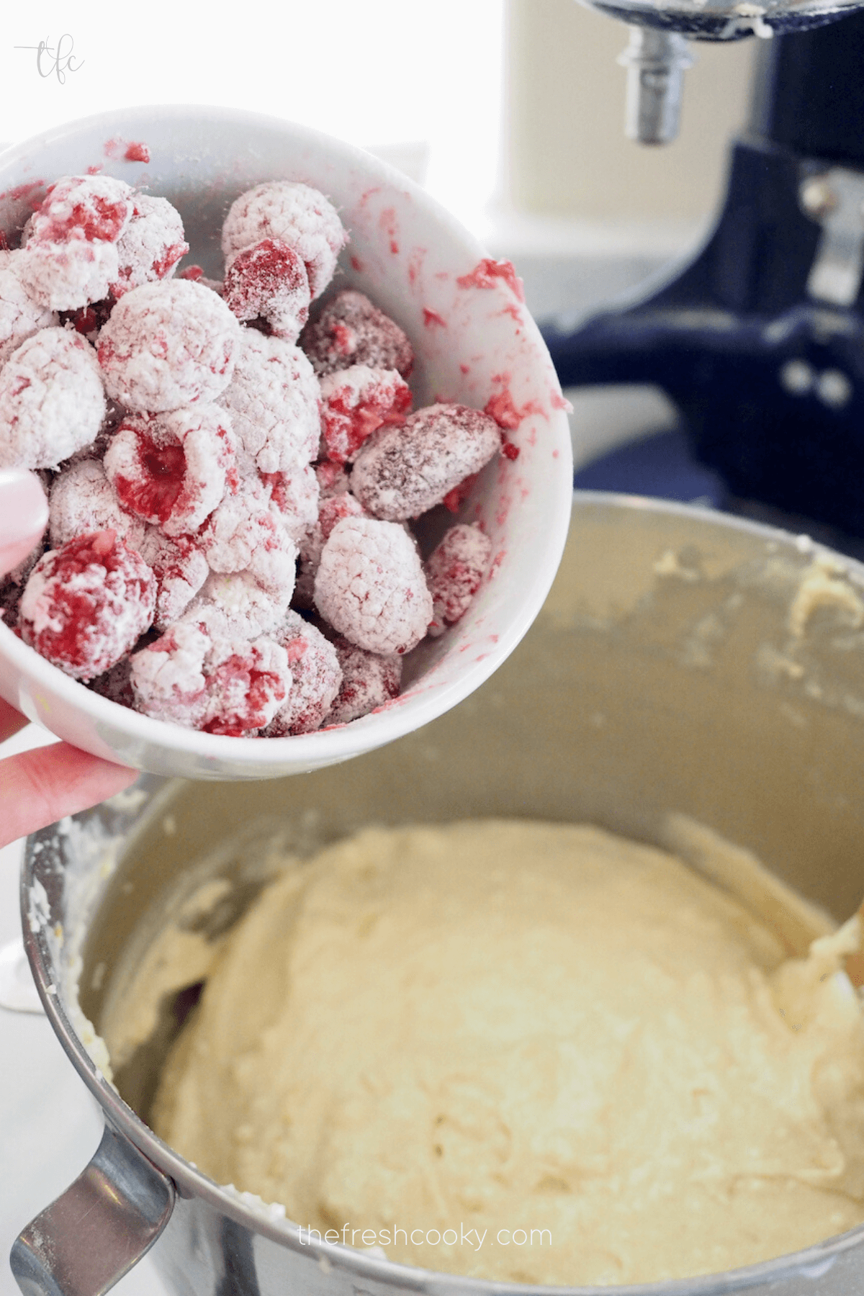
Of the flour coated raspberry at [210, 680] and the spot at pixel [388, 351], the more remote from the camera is the spot at pixel [388, 351].
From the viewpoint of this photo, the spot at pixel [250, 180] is 30 cm away.
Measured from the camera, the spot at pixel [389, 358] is 31 cm away.
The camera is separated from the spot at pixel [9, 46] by 33 cm.
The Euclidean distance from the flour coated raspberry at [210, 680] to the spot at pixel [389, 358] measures 8 cm.
